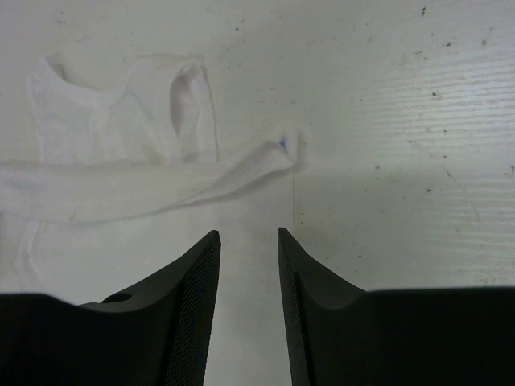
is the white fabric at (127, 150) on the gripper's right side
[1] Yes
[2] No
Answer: 2
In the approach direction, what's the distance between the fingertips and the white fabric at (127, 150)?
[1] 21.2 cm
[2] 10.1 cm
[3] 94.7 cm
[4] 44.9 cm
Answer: 2
